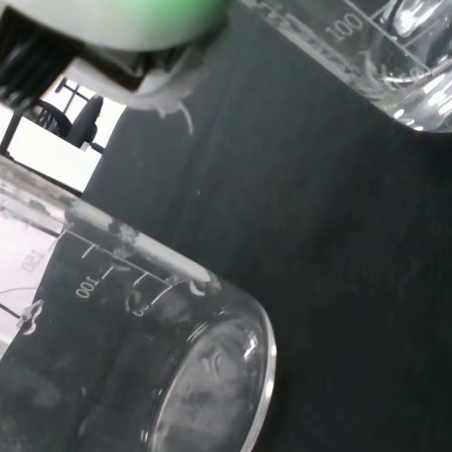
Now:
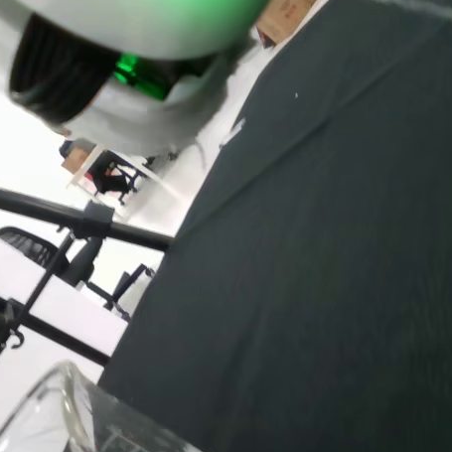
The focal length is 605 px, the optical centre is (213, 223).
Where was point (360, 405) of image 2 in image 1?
[304, 175]
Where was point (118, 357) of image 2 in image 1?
[92, 187]
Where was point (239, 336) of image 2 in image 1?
[198, 139]
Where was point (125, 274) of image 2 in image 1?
hidden
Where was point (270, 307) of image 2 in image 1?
[229, 103]
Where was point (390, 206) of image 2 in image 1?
out of view
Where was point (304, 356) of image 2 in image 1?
[255, 141]
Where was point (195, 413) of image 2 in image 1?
[152, 221]
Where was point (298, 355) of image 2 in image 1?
[250, 142]
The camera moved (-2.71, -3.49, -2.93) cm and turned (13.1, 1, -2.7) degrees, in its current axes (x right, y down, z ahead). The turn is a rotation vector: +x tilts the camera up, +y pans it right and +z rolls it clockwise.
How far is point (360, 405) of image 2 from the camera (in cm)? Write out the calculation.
Match in image 1: (304, 175)
Lens distortion: small
Without the rotation = (304, 175) rotated by (-13.1, -1, 2.7) degrees = (293, 318)
Disparity in y = 318 - 405 = -87 px
Pixels from centre = 318 - 223 = 95 px
Depth = (focal length * move down - pixels from centre * move ahead) / disparity = (605 * (-3.49) - 95 * (-2.93)) / (-87) = (-2111.45 - (-278.35)) / (-87) = -1833.1 / (-87) = 21.1 cm
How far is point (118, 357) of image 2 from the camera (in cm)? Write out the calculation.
Match in image 1: (92, 187)
Lens distortion: small
Without the rotation = (92, 187) rotated by (-13.1, -1, 2.7) degrees = (78, 320)
Disparity in x = 78 - 118 = -40 px
Pixels from centre = 78 - 213 = -135 px
Depth = (focal length * move right - pixels from centre * move ahead) / disparity = (605 * (-2.71) - (-135) * (-2.93)) / (-40) = (-1639.55 - 395.55) / (-40) = -2035.1 / (-40) = 50.9 cm
